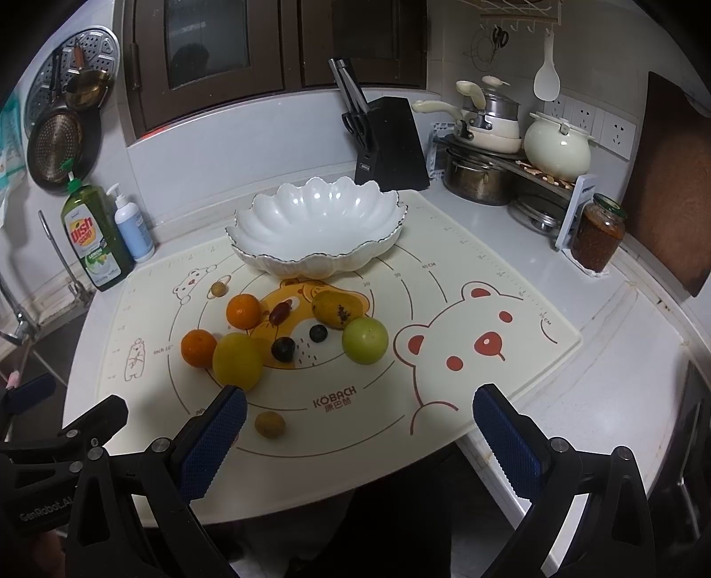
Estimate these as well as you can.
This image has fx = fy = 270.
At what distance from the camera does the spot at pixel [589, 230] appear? 381 mm
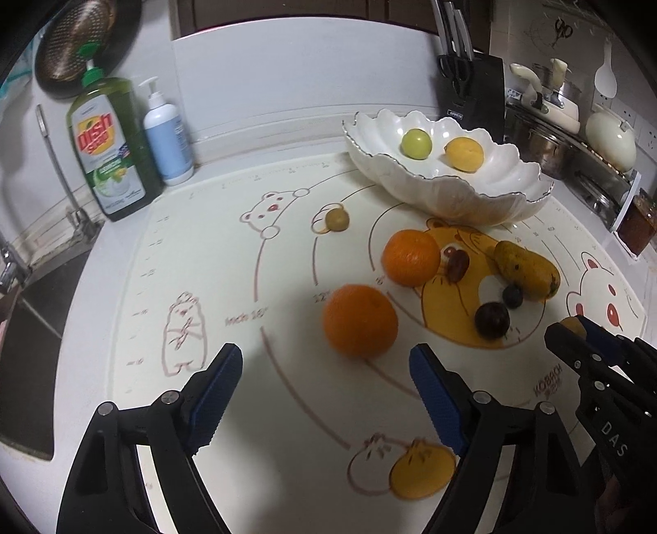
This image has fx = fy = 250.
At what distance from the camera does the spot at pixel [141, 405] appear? 132 mm
